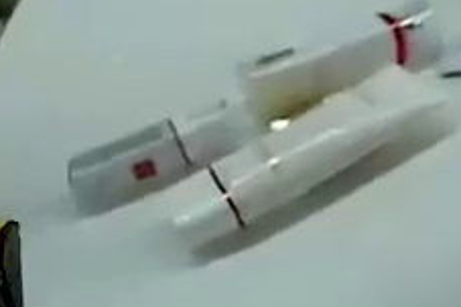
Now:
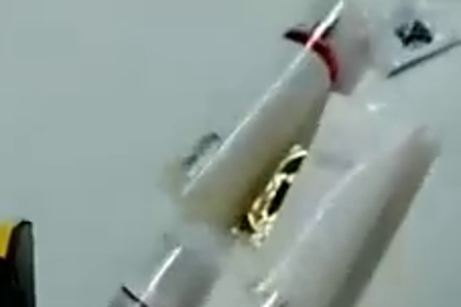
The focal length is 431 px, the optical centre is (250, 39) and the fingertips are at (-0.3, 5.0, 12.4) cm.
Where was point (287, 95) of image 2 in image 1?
[358, 49]
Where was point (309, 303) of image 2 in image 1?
[299, 177]
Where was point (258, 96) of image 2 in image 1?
[336, 41]
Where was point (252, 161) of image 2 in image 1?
[312, 82]
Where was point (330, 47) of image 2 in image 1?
[406, 36]
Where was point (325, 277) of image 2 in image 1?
[319, 163]
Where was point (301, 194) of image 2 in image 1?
[334, 108]
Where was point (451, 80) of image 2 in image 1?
out of view
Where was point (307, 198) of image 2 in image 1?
[338, 113]
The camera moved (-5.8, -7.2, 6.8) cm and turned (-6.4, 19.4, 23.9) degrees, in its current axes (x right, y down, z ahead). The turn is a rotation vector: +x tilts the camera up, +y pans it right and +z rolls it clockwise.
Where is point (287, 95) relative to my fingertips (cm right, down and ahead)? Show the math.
Same point in image 1: (358, 49)
Lens distortion: small
Corrected for the turn = (358, 49) rotated by (6.4, -19.4, -23.9) degrees = (199, -12)
Disparity in y = -12 − 95 = -107 px
Pixels from centre = -12 − 39 = -51 px
Depth = (focal length × move down − pixels from centre × move ahead) ÷ disparity = (431 × (-7.2) − (-51) × 6.8) ÷ (-107) = (-3103.2 − (-346.8)) ÷ (-107) = -2756.4 ÷ (-107) = 25.8 cm
Right of the camera = (x − centre x) × depth ÷ focal length = (287 − 250) × 25.8 ÷ 431 = 2.2 cm
Down from the camera = (y − centre y) × depth ÷ focal length = (95 − 39) × 25.8 ÷ 431 = 3.4 cm
Offset = (right, down, depth) − fingertips = (2.2, 3.4, 25.8) − (-0.3, 5.0, 12.4) = (2.5, -1.6, 13.4) cm
Between the fingers? no
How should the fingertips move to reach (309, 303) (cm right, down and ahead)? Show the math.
Same point in image 1: (299, 177)
Lens distortion: too large to triangulate
Estimated depth ≈ 17.0 cm
Right of the camera ≈ 2.7 cm
Down from the camera ≈ 12.1 cm
Offset = (right, down, depth) − fingertips = (2.7, 12.1, 17.0) − (-0.3, 5.0, 12.4) = (3.0, 7.1, 4.6) cm
Between the fingers? no
